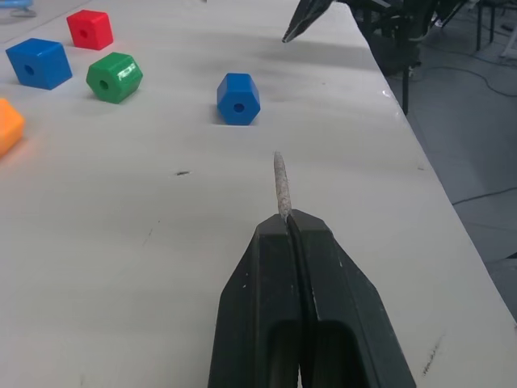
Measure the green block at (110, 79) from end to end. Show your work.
Actual span ≈ 4.0 cm
Opposite edges: (93, 92), (135, 61)
Span in pixels = √((135 − 93)² + (92 − 61)²) = 52 px
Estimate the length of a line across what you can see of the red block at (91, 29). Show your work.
Actual span ≈ 3.9 cm
Opposite edges: (71, 34), (110, 25)
Span in pixels = √((110 − 71)² + (34 − 25)²) = 40 px
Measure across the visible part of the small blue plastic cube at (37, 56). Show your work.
Actual span ≈ 4.3 cm
Opposite edges: (29, 38), (51, 88)
Span in pixels = √((51 − 29)² + (88 − 38)²) = 55 px
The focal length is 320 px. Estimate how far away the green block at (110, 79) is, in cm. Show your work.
Depth = focal length × actual span / span in pixels = 320 × 4.0 / 52 = 24.6 cm
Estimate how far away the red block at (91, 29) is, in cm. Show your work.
Depth = focal length × actual span / span in pixels = 320 × 3.9 / 40 = 31.2 cm
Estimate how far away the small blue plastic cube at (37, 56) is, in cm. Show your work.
Depth = focal length × actual span / span in pixels = 320 × 4.3 / 55 = 25.0 cm
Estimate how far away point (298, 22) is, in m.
0.257
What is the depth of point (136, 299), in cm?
13.3
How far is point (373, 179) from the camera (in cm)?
20.4
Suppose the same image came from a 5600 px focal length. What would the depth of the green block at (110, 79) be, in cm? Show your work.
Depth = focal length × actual span / span in pixels = 5600 × 4.0 / 52 = 430.8 cm
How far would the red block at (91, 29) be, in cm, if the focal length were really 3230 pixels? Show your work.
Depth = focal length × actual span / span in pixels = 3230 × 3.9 / 40 = 314.9 cm
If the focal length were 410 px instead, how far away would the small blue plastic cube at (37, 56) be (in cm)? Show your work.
Depth = focal length × actual span / span in pixels = 410 × 4.3 / 55 = 32.1 cm
